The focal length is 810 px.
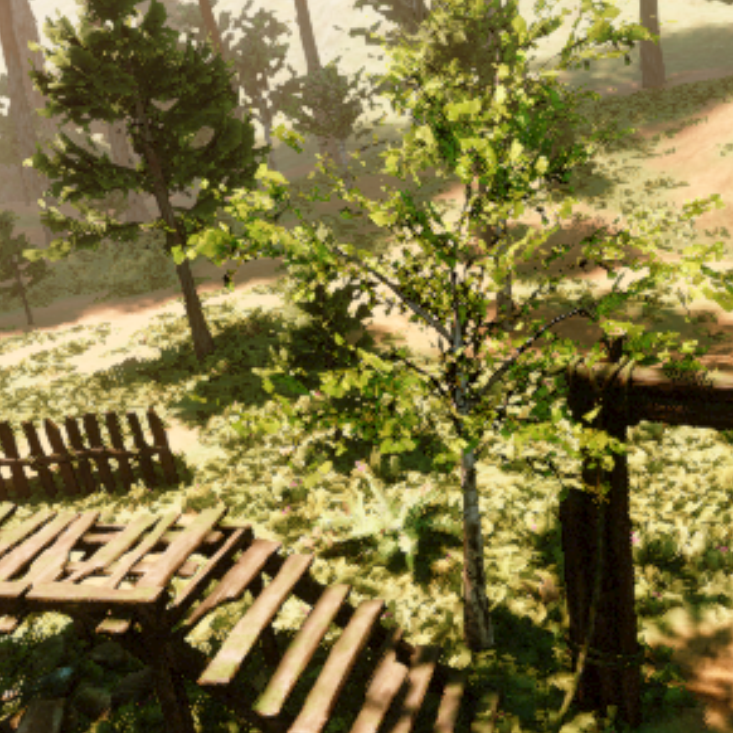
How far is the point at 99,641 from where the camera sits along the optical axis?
894 cm

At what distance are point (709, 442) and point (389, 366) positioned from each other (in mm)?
8263

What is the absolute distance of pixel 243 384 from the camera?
52.2ft

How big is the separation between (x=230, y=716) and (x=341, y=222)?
24.3 meters

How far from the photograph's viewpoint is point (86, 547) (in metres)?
7.96

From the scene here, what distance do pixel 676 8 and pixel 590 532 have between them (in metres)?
51.8

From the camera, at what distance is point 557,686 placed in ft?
24.8

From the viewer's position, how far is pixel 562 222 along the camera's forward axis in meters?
26.1

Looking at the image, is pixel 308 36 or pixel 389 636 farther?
pixel 308 36

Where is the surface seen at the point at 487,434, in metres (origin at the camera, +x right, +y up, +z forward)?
(2.07, -1.14, 13.29)

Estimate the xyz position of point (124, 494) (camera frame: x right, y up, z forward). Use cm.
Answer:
(-377, -205, 1334)

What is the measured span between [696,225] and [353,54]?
121 ft

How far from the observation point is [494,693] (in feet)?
24.5

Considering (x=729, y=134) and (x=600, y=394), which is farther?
(x=729, y=134)

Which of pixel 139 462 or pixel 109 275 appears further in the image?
pixel 109 275

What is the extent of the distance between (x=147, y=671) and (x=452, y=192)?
2514 centimetres

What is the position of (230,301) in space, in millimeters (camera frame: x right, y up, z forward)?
(-3629, 1805, 22794)

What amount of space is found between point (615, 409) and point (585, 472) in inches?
29.6

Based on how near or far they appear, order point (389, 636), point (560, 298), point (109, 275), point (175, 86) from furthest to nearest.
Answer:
point (109, 275)
point (560, 298)
point (175, 86)
point (389, 636)

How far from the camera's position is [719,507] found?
9.93 meters

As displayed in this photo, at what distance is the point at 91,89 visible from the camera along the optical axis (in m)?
15.1

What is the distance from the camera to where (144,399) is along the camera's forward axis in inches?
657

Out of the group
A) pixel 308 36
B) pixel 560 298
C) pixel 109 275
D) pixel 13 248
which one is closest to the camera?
pixel 560 298
